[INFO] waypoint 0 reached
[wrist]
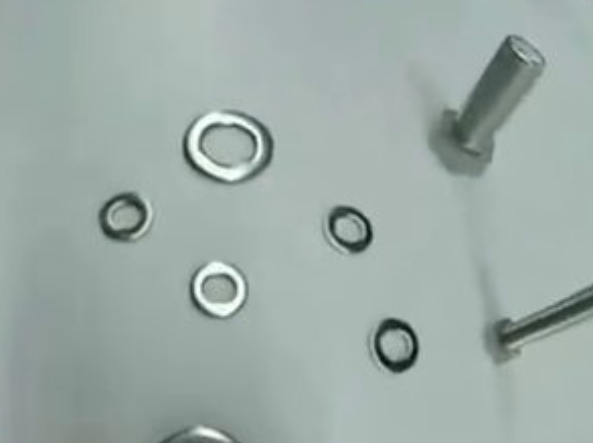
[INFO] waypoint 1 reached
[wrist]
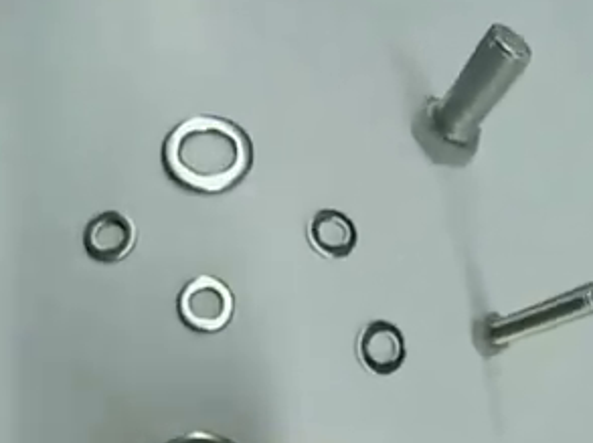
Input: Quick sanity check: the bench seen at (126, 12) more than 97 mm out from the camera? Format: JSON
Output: {"answer": true}
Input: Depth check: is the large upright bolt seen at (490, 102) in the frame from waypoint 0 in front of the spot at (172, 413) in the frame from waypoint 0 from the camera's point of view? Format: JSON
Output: {"answer": false}
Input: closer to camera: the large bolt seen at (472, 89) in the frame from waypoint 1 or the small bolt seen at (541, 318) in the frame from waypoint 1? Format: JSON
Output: {"answer": "small bolt"}
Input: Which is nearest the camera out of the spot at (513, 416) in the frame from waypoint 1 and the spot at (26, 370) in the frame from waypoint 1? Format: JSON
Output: {"answer": "spot at (26, 370) in the frame from waypoint 1"}
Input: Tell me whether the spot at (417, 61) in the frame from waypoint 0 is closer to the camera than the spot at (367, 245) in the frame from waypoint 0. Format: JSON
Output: {"answer": false}
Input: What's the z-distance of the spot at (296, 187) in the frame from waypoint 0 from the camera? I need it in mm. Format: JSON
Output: {"answer_mm": 164}
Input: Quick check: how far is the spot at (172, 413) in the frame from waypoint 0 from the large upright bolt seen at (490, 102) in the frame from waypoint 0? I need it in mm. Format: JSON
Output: {"answer_mm": 164}
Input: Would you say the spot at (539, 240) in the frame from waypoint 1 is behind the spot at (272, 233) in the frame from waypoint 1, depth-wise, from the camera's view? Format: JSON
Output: {"answer": true}
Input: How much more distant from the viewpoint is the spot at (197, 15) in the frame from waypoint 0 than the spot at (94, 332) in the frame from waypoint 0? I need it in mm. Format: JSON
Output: {"answer_mm": 89}
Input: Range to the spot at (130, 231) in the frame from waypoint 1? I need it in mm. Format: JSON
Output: {"answer_mm": 144}
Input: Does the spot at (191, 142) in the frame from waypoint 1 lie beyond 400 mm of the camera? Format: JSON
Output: {"answer": false}
